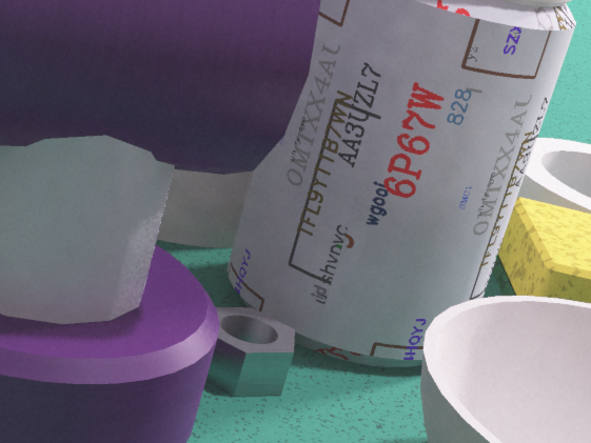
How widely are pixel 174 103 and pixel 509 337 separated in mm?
125

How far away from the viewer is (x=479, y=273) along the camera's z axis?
0.428m

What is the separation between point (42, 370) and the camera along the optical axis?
0.306 metres

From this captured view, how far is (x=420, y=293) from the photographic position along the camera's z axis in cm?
41.6

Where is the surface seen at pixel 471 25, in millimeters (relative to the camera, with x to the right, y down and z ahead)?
(47, -52, 387)

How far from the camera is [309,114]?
0.409m

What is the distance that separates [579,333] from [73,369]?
0.149m

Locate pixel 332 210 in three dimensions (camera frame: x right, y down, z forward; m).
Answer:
(0.010, -0.003, 0.409)

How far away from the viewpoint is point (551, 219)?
20.06 inches

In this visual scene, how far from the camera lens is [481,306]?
37.2 cm

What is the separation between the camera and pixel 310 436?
380 mm

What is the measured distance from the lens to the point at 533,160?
0.595 meters
